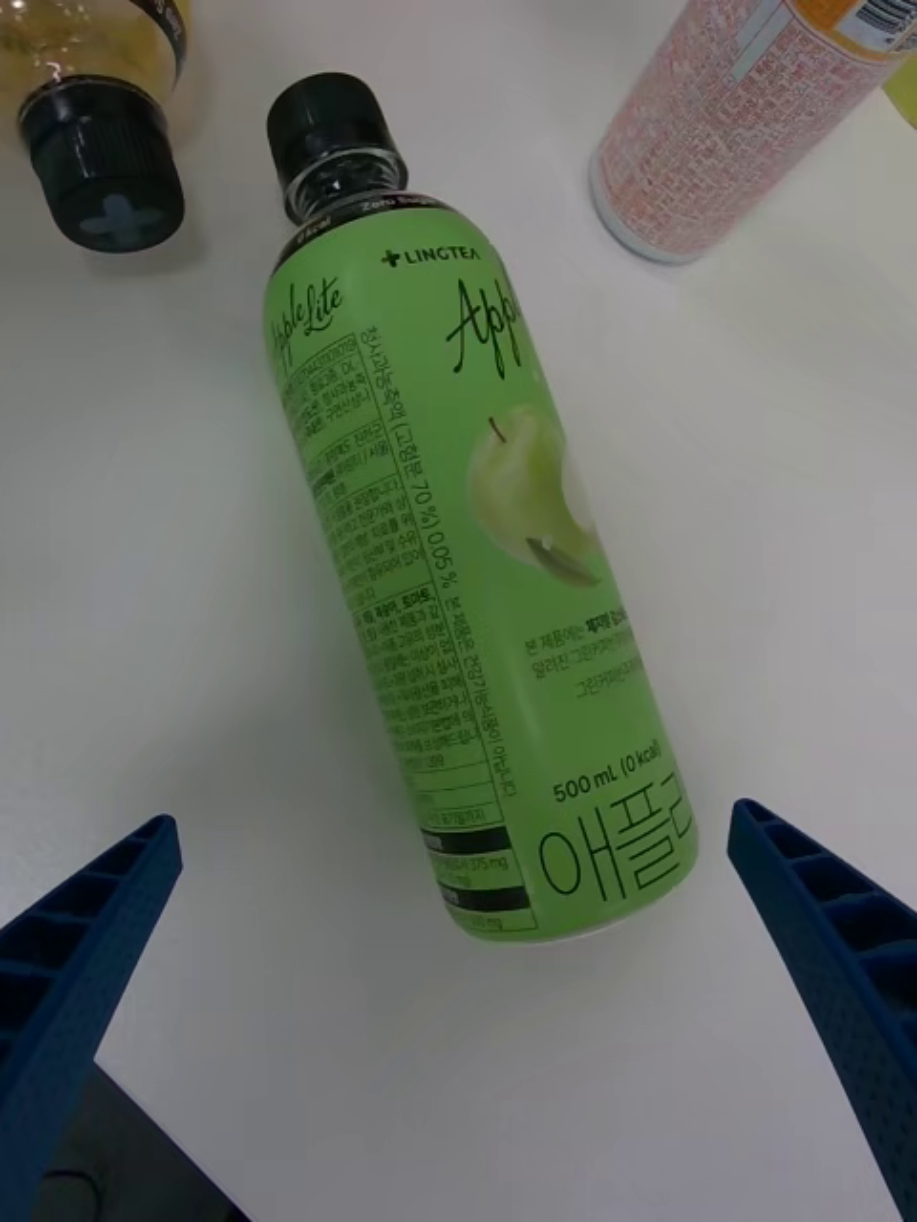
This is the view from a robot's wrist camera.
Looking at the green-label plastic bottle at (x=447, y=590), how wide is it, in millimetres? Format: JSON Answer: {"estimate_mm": 59}
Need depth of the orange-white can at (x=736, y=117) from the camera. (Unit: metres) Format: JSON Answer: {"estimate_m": 0.195}
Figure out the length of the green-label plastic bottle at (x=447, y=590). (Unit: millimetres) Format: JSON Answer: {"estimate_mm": 204}
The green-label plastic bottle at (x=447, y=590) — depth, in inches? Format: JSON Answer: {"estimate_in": 6.1}
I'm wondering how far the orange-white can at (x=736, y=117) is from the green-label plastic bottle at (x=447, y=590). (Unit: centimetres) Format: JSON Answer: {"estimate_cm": 15.2}
